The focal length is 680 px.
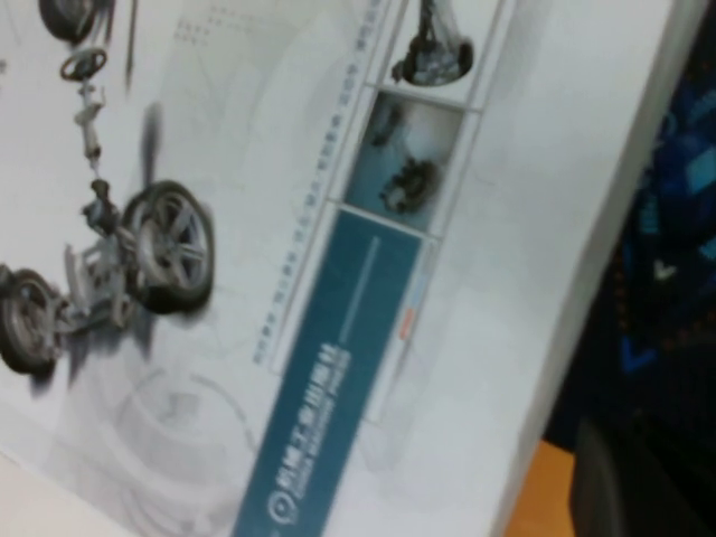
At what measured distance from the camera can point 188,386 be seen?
17.5cm

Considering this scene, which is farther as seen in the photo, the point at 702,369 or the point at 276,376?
the point at 276,376

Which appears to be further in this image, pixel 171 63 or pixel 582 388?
pixel 171 63

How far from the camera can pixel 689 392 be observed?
13.5 centimetres

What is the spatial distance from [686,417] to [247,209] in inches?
4.26

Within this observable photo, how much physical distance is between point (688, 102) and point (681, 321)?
4.4cm

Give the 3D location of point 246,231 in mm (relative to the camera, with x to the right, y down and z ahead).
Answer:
(-27, -13, 169)

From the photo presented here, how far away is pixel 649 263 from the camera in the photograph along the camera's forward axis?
0.458ft

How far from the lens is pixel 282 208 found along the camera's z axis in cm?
16.5

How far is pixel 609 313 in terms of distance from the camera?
142mm

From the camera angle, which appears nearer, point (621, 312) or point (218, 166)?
point (621, 312)

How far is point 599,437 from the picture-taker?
106 millimetres

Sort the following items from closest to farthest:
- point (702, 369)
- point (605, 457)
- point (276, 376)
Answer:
point (605, 457)
point (702, 369)
point (276, 376)

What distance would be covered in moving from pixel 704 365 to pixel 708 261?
2.1cm

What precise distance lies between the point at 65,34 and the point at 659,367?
7.12 inches

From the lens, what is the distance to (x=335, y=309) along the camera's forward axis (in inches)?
6.18

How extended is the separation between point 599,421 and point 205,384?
0.099 metres

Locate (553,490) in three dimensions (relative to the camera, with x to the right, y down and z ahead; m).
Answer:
(0.041, 0.044, 0.144)

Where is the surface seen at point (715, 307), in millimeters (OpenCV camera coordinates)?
(71, 5, 134)

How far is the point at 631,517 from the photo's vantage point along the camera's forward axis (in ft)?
0.272

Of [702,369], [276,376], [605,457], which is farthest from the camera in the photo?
[276,376]

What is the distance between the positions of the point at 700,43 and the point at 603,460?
3.51 inches

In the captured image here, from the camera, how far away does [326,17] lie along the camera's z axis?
0.531 ft
